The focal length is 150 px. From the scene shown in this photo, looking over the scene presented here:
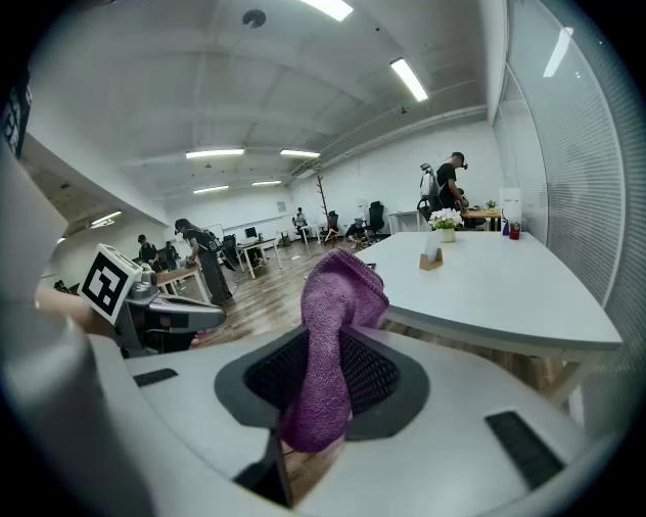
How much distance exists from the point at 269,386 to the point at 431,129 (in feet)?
15.838

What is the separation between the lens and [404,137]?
316.1cm

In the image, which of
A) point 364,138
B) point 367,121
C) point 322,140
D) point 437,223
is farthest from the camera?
point 322,140

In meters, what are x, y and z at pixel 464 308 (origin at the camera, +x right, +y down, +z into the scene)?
(0.347, 0.125, 0.292)

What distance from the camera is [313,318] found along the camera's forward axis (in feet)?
0.351

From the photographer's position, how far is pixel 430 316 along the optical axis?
0.316 metres

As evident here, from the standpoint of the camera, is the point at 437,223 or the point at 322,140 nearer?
the point at 437,223

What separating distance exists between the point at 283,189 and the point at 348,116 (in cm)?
434.8

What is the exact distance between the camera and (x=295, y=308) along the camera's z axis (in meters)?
1.980

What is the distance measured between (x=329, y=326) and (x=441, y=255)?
0.644 m

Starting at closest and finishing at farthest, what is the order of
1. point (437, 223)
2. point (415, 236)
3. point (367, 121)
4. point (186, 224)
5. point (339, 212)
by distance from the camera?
point (437, 223) < point (415, 236) < point (186, 224) < point (367, 121) < point (339, 212)

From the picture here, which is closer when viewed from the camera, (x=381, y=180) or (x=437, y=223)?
(x=437, y=223)

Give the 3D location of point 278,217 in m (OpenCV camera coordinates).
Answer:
(-2.058, -1.909, 6.841)

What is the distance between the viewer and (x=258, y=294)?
258.2 cm

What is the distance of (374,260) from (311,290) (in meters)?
0.691

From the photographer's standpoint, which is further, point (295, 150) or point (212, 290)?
point (295, 150)

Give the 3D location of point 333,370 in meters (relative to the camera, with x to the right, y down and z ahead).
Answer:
(0.007, 0.078, 0.095)

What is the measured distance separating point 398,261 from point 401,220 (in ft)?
13.486

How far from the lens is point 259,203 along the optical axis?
642.2cm

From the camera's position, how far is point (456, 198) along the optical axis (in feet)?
5.304

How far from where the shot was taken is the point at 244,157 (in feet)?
14.651

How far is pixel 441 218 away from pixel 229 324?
2.448 meters

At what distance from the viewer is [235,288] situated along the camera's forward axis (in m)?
3.049
